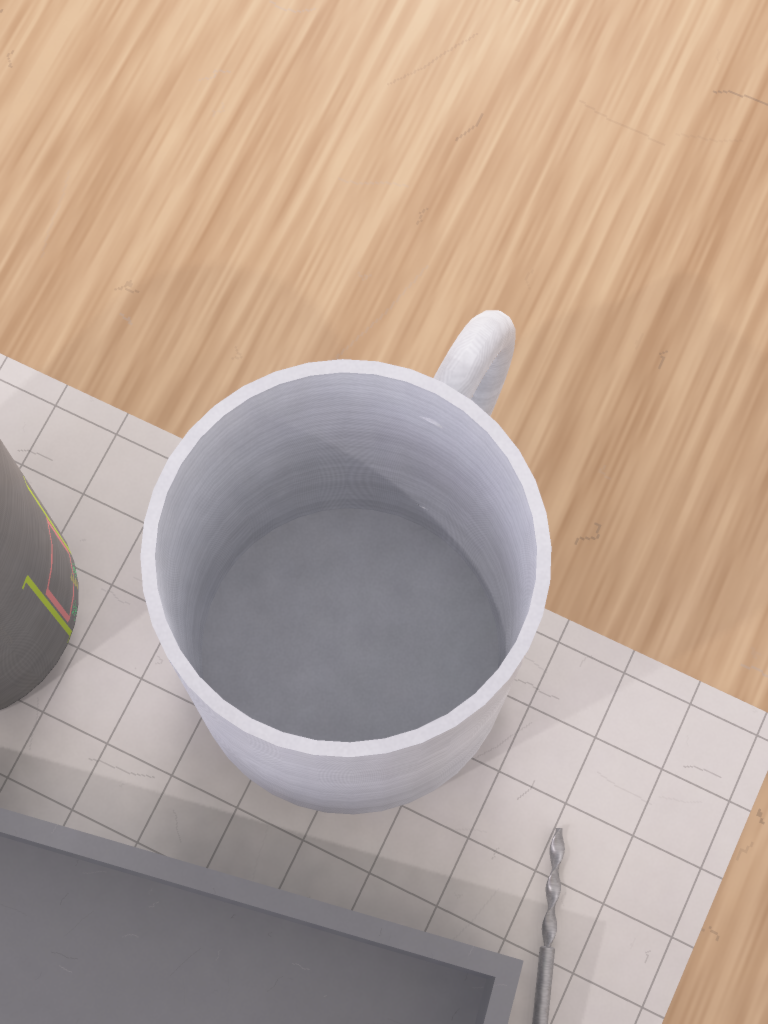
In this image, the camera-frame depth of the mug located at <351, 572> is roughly 46 cm.
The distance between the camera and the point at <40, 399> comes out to 48 cm.
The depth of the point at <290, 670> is 45 cm.
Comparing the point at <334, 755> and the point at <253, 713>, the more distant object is the point at <253, 713>.
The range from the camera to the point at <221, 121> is 50 cm.
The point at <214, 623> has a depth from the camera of 46 cm.
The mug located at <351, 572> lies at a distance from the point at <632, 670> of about 8 cm.
